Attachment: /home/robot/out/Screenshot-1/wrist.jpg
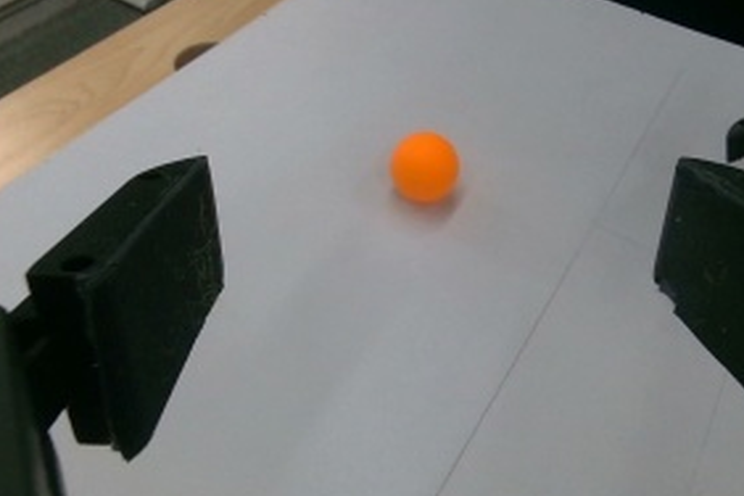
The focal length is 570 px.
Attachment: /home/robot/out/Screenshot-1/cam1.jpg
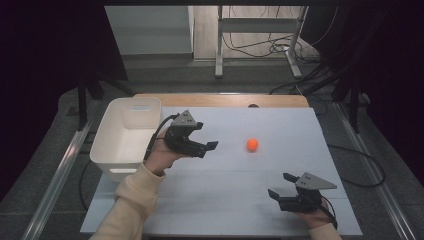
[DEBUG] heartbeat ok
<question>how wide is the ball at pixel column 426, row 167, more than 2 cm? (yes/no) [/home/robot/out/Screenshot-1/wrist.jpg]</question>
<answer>yes</answer>
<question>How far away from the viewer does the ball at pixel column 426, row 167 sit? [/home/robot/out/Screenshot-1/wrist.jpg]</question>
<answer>31.6 cm</answer>
